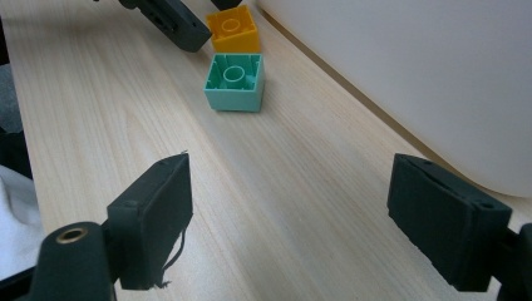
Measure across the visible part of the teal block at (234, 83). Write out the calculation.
True size ~ 3.5 cm
Opposite edges: (234, 54), (234, 109)
Apparent size = 109 - 54 = 55 px
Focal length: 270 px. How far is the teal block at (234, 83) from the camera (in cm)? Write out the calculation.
Depth = focal length * true size / apparent size = 270 * 3.5 / 55 = 17.2 cm
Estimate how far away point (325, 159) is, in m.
0.15
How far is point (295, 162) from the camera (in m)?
0.16
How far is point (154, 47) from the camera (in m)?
0.22
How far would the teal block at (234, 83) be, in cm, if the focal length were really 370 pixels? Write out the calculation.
Depth = focal length * true size / apparent size = 370 * 3.5 / 55 = 23.5 cm
